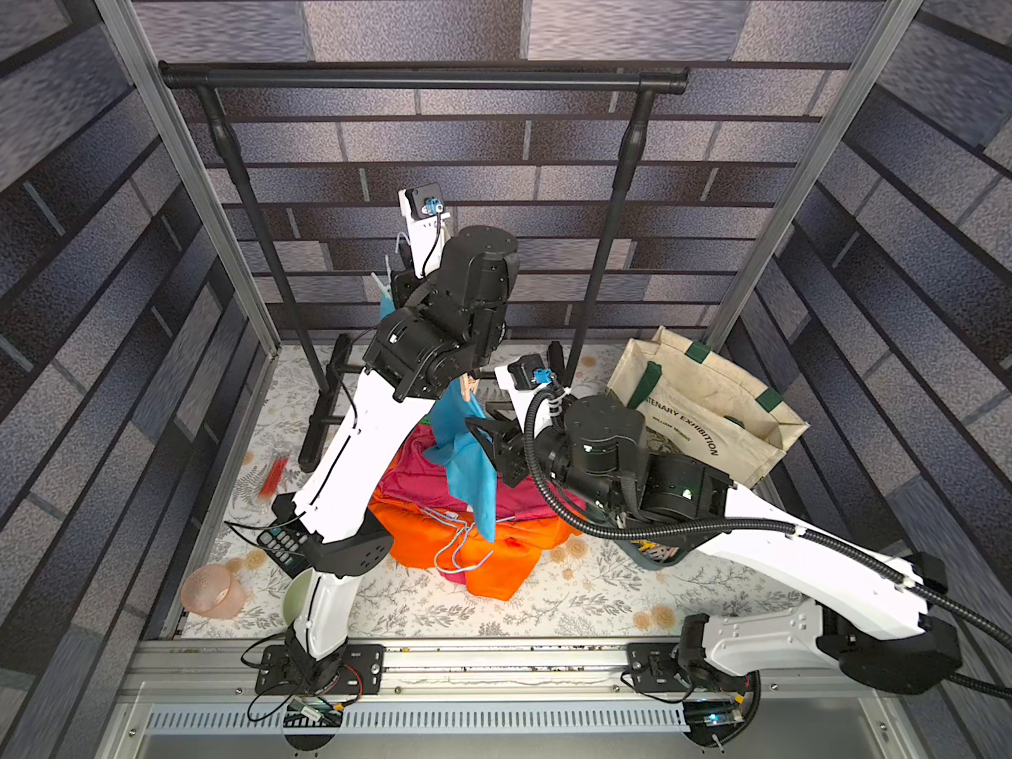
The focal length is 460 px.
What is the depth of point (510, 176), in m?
0.94
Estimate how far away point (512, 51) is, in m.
0.77
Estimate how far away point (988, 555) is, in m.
0.60
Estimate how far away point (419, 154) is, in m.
0.90
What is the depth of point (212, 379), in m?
1.00
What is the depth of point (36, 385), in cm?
58.5
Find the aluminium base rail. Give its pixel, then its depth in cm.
(451, 687), 74.6 cm
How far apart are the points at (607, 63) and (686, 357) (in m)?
0.56
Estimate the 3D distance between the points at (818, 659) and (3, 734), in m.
0.94
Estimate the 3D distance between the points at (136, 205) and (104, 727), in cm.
83.2
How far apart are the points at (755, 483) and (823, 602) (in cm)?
43.1
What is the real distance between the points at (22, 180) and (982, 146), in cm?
121.6
